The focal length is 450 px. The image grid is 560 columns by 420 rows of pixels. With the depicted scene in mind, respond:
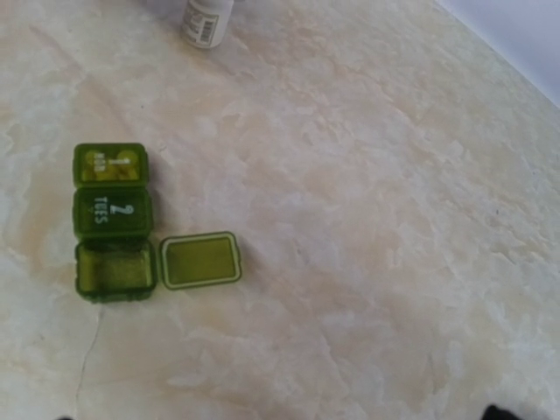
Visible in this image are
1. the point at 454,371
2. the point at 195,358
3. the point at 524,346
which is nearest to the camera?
the point at 195,358

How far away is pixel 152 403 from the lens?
210 millimetres

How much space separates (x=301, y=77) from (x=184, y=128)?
0.372 ft

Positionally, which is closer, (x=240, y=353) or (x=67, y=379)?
(x=67, y=379)

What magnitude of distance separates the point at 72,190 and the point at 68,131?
0.140ft

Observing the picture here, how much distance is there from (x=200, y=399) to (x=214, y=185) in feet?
0.420

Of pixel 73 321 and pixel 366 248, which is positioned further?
pixel 366 248

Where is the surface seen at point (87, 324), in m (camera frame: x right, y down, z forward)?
(-0.098, 0.059, 0.217)

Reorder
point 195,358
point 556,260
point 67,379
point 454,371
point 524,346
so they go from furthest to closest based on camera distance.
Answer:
point 556,260 → point 524,346 → point 454,371 → point 195,358 → point 67,379

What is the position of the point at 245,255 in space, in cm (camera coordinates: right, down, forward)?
(-1.8, 2.7, 26.4)

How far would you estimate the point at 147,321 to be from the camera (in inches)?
8.97

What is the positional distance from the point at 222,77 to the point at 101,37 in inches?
3.81

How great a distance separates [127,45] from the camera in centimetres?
31.1

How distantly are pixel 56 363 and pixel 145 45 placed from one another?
0.755 ft

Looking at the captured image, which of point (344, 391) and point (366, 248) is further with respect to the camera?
point (366, 248)

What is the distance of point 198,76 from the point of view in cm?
31.8

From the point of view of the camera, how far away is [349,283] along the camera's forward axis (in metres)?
0.277

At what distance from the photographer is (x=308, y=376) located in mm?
241

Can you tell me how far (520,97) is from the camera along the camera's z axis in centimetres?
45.5

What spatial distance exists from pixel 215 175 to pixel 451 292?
0.597ft

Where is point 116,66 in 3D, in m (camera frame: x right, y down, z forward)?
(-0.113, -0.102, 0.299)

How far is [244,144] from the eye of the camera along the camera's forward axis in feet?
0.989

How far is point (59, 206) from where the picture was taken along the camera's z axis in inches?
9.46
